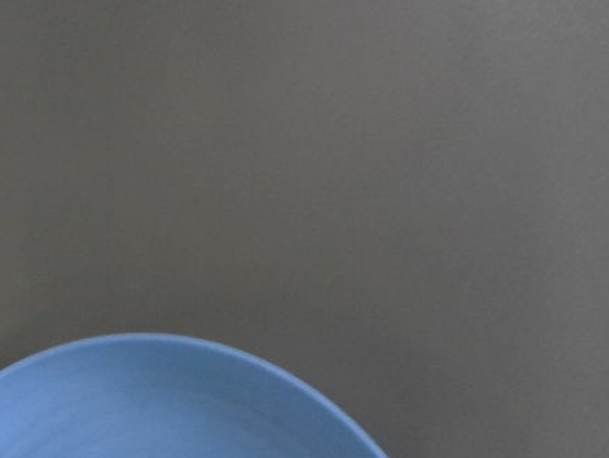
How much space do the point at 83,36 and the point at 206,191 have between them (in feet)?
0.314

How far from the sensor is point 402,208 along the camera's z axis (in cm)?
26.0

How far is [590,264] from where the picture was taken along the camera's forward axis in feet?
0.822

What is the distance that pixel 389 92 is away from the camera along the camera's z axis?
26.7 cm

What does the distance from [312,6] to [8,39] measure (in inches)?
5.61

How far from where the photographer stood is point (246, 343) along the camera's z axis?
25.7 cm

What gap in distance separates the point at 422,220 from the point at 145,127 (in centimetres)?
12.6

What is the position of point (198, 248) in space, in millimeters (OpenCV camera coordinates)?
(-44, 8, 265)

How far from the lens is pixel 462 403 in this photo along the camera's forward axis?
0.247m

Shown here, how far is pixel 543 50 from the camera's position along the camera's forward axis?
26.4 centimetres

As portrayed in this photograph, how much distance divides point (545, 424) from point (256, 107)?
16.8cm

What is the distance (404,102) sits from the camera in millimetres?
266

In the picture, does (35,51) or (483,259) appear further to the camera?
(35,51)

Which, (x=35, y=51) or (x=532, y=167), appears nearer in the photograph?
(x=532, y=167)

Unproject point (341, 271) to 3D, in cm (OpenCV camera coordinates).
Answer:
(1.5, 1.7, 25.8)

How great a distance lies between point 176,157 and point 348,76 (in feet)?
0.267

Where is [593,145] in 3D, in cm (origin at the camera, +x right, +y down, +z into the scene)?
(11.4, -3.3, 25.7)

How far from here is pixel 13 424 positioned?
0.799ft

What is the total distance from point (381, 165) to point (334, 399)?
95mm

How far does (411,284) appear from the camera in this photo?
0.255m

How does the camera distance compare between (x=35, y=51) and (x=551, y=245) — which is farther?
(x=35, y=51)
